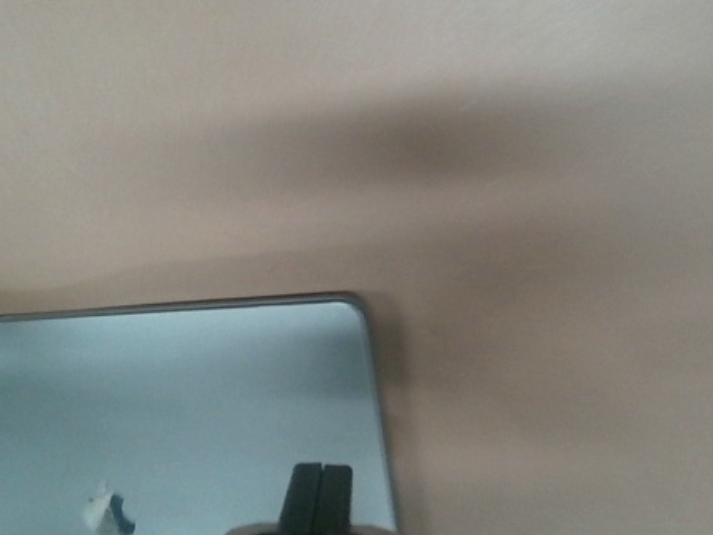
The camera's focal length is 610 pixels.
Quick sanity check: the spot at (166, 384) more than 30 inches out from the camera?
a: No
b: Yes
a: No
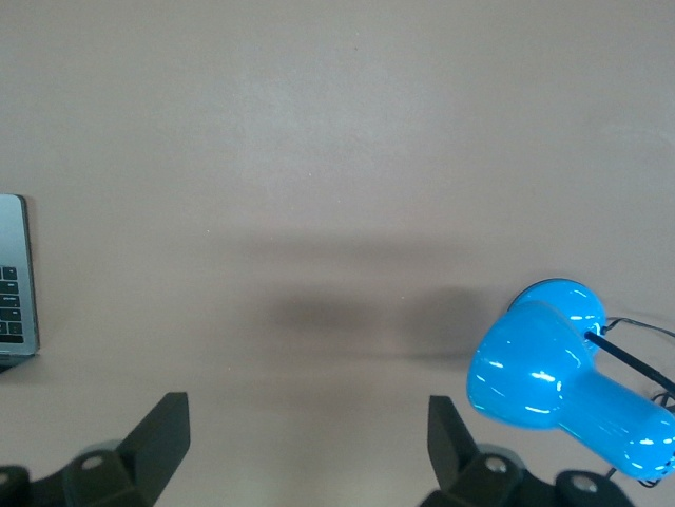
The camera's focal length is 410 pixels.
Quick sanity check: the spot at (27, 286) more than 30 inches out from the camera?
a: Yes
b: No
b: No
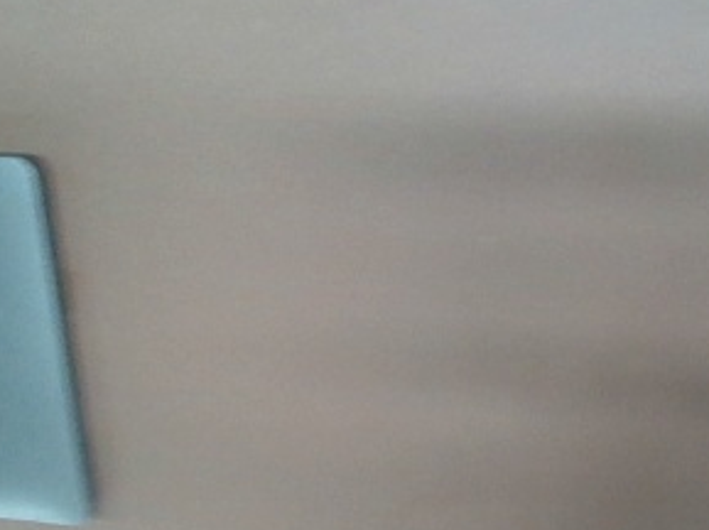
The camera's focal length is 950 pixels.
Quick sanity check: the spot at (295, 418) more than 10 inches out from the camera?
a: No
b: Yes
b: Yes
